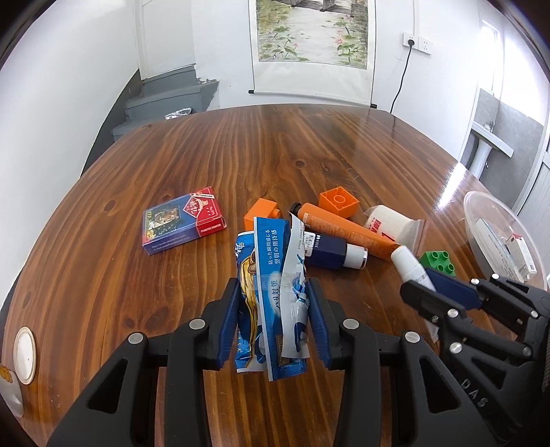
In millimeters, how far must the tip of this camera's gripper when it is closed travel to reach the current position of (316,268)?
67

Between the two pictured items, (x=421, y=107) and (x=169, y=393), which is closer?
(x=169, y=393)

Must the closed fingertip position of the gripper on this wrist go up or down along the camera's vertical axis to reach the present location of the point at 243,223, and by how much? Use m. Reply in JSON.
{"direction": "up", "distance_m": 0.042}

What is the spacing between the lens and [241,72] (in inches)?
42.58

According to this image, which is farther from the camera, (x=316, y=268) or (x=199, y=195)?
(x=199, y=195)

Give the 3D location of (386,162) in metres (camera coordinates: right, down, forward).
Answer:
(0.204, -0.120, 0.325)

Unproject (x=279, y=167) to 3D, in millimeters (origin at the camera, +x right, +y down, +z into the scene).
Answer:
(12, -94, 307)

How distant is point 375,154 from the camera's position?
1.130 feet

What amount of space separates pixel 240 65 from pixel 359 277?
1.430m

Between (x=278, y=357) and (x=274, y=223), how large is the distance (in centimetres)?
7.4

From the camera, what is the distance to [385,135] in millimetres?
429

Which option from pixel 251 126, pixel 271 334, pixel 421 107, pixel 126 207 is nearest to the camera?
pixel 271 334

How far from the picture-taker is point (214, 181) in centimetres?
28.7

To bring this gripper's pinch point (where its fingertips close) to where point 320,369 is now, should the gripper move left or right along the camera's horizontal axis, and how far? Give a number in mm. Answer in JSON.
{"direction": "right", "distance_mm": 35}

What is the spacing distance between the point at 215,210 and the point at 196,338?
0.519ft

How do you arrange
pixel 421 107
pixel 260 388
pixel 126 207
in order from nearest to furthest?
pixel 260 388, pixel 126 207, pixel 421 107

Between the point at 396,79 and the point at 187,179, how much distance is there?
1196 mm

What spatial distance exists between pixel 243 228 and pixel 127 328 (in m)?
0.156

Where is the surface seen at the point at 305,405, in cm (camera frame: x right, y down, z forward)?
(2.3, 11.9, 10.6)

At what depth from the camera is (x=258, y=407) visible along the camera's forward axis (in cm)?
10.6

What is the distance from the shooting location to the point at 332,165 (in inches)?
12.27

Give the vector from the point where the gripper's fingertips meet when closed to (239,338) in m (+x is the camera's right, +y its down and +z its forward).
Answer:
(-0.017, 0.022, -0.030)

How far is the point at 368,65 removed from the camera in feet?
2.608

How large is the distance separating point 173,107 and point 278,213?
149.3 centimetres

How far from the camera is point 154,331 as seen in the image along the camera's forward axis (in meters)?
0.142

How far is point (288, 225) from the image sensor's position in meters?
0.123

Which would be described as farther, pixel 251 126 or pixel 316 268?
pixel 251 126
